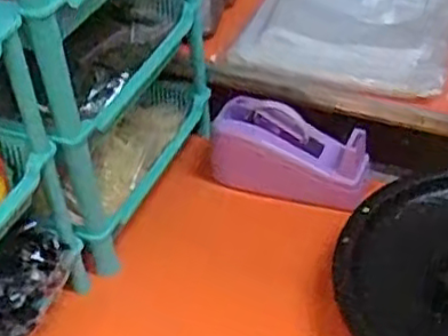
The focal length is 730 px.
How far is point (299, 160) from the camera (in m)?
0.876
